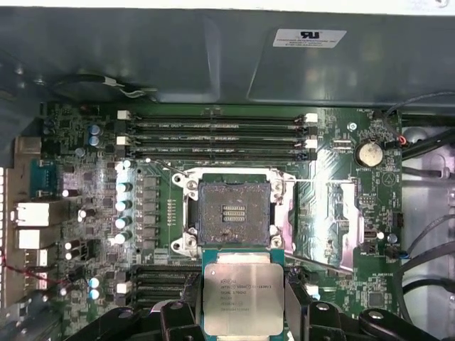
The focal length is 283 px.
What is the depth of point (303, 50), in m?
0.140
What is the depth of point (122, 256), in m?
0.235
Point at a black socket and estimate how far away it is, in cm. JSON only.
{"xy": [234, 213], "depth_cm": 23.4}
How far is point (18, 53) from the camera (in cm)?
14.6
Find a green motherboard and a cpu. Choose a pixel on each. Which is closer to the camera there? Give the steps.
Green motherboard: at (79, 150), depth ≈ 23.4 cm
Cpu: at (243, 294), depth ≈ 15.0 cm
Comparison: 15.0 < 23.4
Answer: cpu
